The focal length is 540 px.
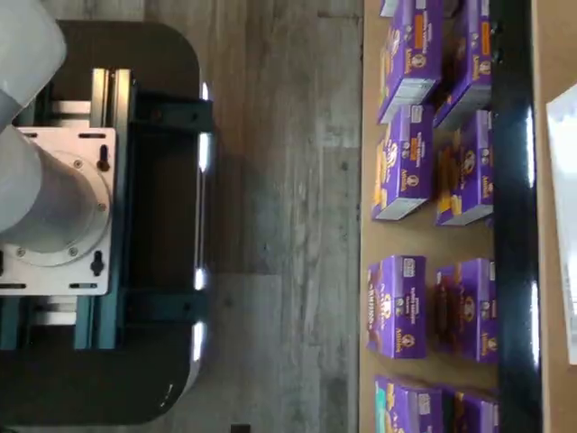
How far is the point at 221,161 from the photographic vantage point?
1.04 meters

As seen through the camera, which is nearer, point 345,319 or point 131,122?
point 131,122

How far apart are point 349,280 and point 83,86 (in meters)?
0.56

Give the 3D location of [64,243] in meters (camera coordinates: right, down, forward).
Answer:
(-0.244, 0.018, 0.577)

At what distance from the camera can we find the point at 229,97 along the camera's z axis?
1.06 metres

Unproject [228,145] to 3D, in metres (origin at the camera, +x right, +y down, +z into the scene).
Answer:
(-0.130, -0.155, 1.043)

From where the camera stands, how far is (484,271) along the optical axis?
74.7 cm

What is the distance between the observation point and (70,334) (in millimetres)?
652

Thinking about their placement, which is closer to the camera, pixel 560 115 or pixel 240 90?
pixel 560 115

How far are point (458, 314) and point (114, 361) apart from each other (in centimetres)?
48.5

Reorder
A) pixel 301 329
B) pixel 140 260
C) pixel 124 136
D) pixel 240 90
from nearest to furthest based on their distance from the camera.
pixel 124 136 → pixel 140 260 → pixel 301 329 → pixel 240 90

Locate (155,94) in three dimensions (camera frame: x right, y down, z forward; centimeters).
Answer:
(-17.0, -15.9, 65.8)

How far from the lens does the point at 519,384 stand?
1.035 ft

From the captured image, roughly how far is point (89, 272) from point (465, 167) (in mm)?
550

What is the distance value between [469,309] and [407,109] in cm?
29.7

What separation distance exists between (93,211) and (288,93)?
566 millimetres

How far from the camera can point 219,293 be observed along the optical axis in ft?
3.27

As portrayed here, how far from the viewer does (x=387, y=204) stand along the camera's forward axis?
0.83 m

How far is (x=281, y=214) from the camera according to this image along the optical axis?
3.365 ft

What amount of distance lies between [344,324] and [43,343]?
20.61 inches

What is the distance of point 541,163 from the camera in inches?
11.92

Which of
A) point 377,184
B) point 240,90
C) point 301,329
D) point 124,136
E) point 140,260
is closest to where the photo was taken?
point 124,136

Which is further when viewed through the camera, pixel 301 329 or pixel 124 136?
pixel 301 329
